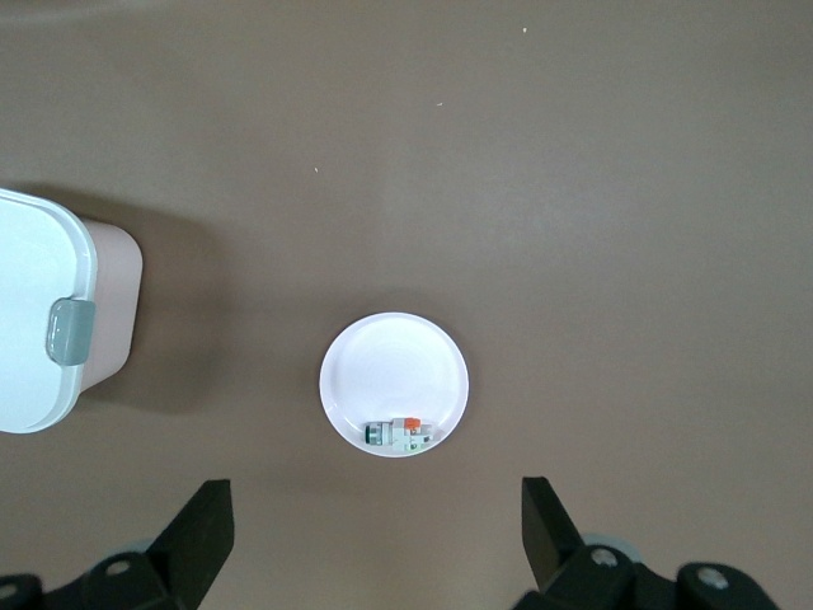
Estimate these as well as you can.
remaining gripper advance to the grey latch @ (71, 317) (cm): 31.2
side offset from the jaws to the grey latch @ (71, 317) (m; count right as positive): -0.311
